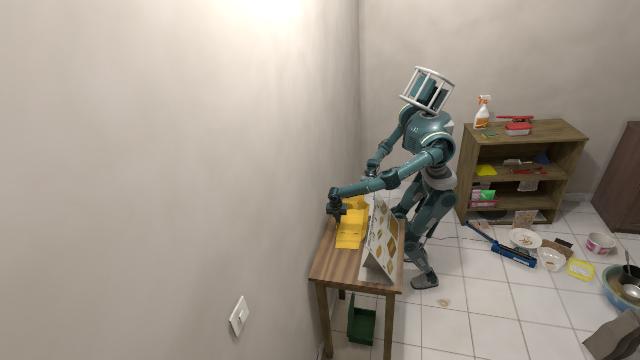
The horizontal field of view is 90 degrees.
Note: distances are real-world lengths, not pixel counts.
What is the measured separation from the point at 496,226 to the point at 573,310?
0.829m

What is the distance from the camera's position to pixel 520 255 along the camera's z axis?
94.54 inches

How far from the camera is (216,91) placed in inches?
28.38

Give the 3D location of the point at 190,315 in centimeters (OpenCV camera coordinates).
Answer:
(-27.7, 29.0, 68.2)

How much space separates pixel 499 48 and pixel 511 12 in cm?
24.4

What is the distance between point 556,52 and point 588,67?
0.262 m

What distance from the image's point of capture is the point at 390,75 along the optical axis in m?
2.726

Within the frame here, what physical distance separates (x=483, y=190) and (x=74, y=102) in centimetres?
276.5

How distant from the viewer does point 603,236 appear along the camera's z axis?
8.067 feet

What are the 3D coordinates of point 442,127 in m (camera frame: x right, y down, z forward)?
(0.636, -0.273, 1.654)

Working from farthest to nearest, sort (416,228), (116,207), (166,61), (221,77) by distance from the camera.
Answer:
1. (416,228)
2. (221,77)
3. (166,61)
4. (116,207)

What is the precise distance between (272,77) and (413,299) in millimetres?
1875

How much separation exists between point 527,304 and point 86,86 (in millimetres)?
2593

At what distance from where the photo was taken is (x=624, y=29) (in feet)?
7.151

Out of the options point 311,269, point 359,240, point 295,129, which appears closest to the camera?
point 295,129

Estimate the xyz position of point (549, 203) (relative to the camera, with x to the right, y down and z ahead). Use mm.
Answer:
(1913, 196, 2656)

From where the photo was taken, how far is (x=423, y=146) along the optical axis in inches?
62.02

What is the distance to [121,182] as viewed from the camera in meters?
0.493

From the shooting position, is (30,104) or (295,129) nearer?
(30,104)

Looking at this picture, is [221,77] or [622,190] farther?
[622,190]

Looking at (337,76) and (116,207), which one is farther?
(337,76)

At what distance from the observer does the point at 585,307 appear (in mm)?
2080

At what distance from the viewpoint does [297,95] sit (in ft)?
4.099
